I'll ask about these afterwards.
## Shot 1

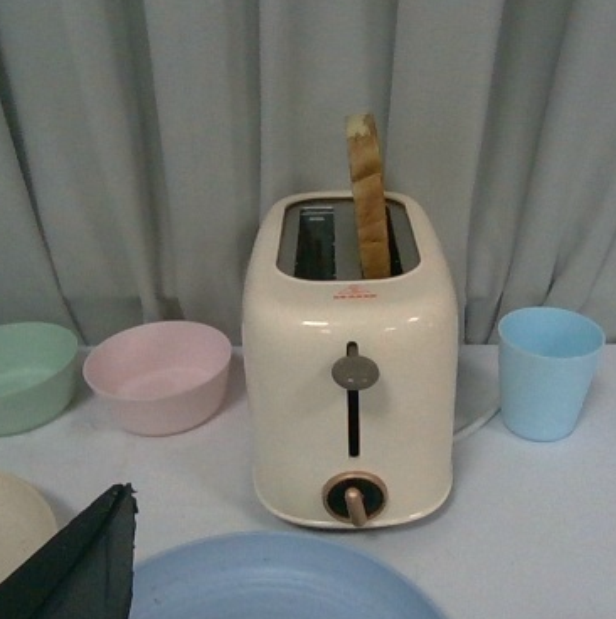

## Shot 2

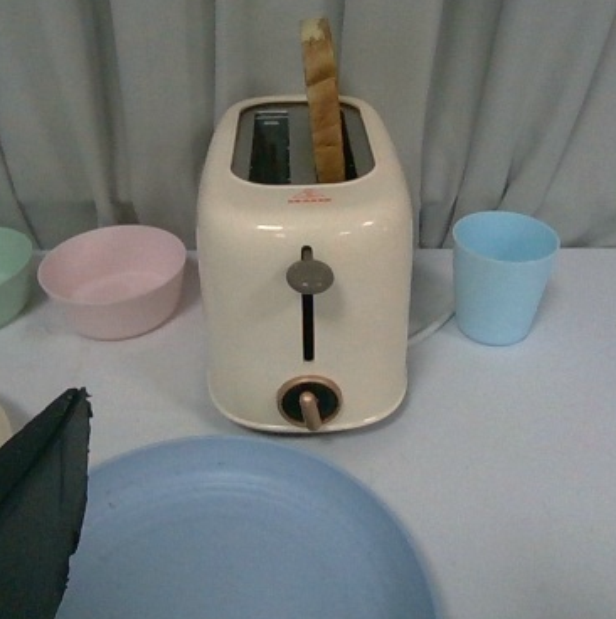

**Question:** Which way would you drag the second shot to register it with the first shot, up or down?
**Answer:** down

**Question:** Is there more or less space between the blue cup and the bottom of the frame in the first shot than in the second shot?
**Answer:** less

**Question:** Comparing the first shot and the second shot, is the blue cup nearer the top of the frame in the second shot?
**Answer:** yes

